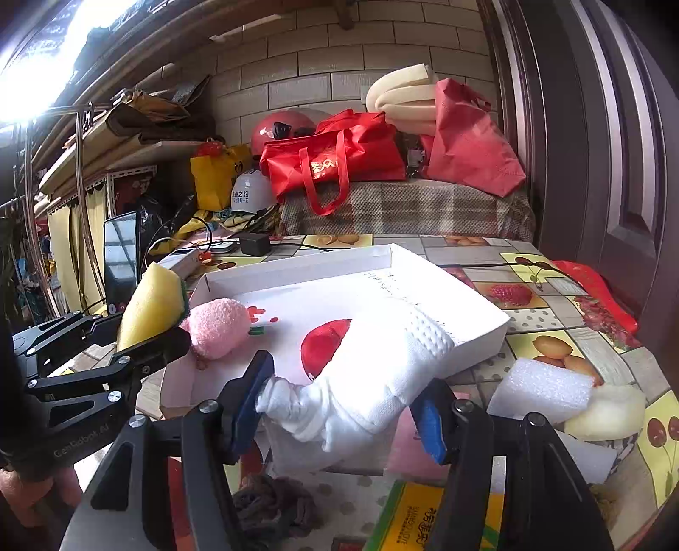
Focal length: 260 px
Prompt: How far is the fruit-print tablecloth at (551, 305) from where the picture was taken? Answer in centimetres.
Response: 27.7 cm

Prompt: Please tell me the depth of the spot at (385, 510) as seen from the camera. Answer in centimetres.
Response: 9.5 cm

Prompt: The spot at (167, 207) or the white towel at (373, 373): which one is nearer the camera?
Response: the white towel at (373, 373)

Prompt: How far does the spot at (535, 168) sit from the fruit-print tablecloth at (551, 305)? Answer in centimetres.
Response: 53.7 cm

